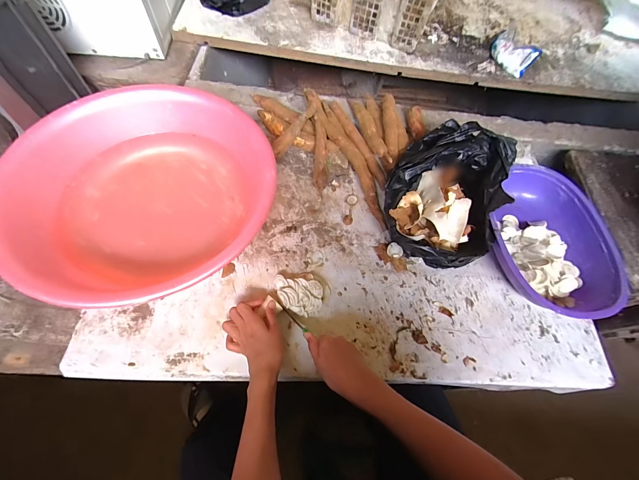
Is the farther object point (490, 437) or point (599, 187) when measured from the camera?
point (490, 437)

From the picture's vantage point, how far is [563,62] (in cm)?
83.1

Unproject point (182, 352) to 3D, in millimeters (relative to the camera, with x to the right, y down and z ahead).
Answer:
(-215, 175, 462)

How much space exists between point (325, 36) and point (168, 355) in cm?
83.3

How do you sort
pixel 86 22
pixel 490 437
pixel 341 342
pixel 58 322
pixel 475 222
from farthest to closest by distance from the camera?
pixel 490 437, pixel 86 22, pixel 475 222, pixel 58 322, pixel 341 342

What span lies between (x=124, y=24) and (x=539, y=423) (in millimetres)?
2120

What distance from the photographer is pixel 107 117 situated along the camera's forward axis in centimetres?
54.8

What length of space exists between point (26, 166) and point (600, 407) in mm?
2044

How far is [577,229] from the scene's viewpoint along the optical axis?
1.890ft

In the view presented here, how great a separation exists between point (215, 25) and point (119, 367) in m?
0.793

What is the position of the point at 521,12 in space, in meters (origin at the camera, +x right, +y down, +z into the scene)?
(0.638, -0.719, 0.934)

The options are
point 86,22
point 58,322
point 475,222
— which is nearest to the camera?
point 58,322

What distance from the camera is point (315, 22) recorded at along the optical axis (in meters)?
0.810

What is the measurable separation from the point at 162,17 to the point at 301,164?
485mm

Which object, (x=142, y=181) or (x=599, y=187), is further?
(x=599, y=187)

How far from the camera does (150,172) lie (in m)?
0.586

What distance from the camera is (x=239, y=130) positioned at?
0.547 meters

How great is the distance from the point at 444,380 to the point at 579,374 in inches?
9.44

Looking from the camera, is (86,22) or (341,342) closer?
(341,342)

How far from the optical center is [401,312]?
0.516m

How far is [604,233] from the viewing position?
545mm

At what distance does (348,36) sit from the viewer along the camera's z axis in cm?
80.1

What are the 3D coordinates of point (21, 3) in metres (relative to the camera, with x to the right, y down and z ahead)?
(-0.507, -0.401, 0.501)
